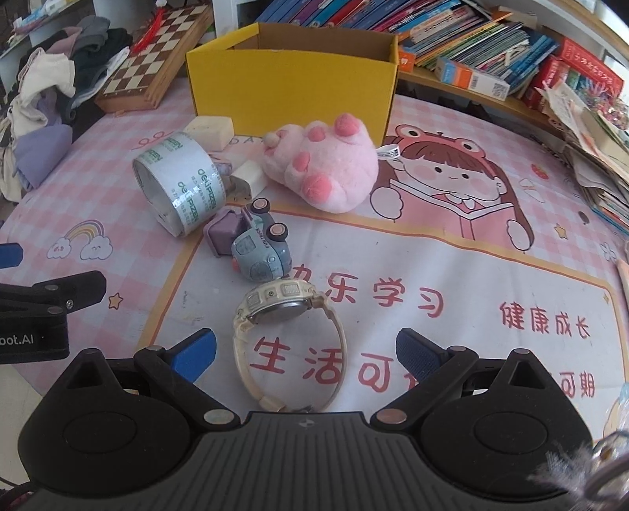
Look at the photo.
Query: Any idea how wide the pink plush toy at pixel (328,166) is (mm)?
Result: 94 millimeters
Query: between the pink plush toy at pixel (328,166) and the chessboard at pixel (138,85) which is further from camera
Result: the chessboard
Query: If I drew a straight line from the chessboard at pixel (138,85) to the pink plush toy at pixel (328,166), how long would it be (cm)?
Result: 40.3 centimeters
